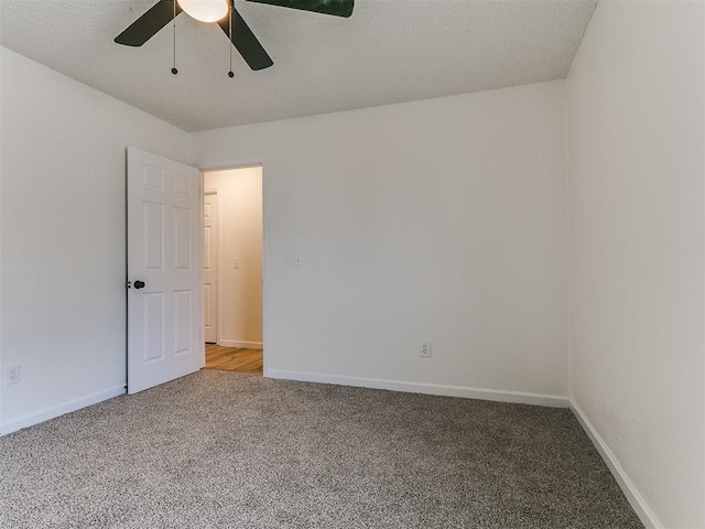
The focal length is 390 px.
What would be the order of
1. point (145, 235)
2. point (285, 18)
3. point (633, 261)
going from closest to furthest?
point (633, 261), point (285, 18), point (145, 235)

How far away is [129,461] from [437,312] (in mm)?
2205

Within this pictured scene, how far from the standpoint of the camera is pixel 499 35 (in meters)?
2.25

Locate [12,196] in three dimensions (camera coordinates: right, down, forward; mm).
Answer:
(-2094, -417, 2387)

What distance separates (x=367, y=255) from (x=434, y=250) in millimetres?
559

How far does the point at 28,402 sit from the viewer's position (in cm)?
247

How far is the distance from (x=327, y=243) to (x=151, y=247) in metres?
1.49

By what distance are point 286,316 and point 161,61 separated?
2149 mm

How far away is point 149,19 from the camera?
178 centimetres

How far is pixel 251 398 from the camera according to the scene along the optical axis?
2955 millimetres

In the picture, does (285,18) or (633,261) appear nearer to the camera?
(633,261)

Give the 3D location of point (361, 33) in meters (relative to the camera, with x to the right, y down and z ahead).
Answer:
(0.05, -1.33, 2.23)

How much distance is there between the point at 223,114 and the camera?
3.41m

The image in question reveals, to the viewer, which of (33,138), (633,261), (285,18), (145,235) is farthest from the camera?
(145,235)

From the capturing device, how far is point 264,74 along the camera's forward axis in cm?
270

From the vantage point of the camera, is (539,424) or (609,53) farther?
(539,424)

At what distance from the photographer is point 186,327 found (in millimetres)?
3639

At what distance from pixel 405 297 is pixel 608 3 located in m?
2.14

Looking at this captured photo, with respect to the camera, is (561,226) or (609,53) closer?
(609,53)

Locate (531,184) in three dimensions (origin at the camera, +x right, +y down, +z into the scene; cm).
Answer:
(132, -59, 285)

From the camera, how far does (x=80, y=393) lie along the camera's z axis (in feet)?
9.16

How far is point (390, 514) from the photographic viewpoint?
155 cm

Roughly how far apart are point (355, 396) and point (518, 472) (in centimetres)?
139
